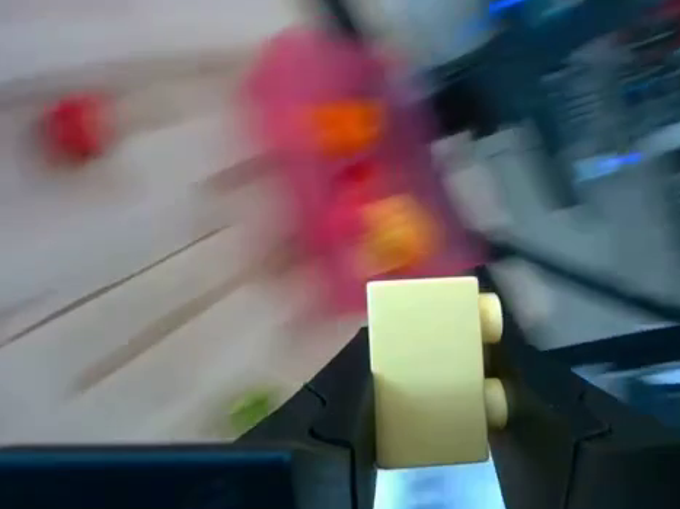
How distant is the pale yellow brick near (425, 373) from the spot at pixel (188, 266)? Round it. Somewhere around 30 centimeters.
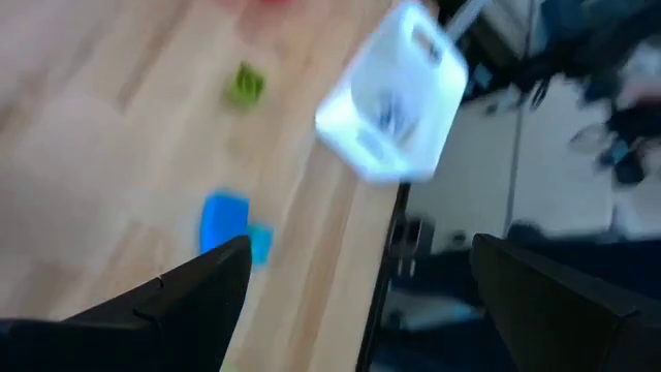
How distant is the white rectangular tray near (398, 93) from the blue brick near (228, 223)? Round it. Somewhere around 29 centimeters.
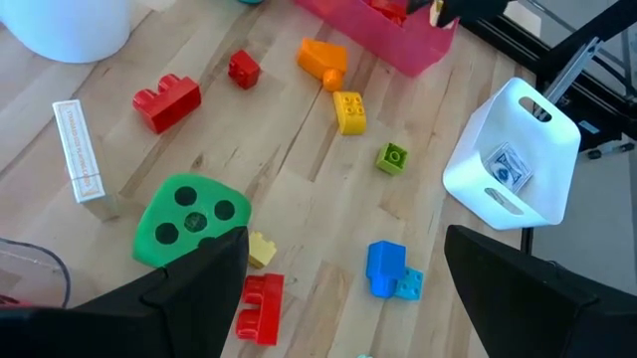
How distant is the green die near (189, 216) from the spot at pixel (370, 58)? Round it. Somewhere around 37 centimeters.
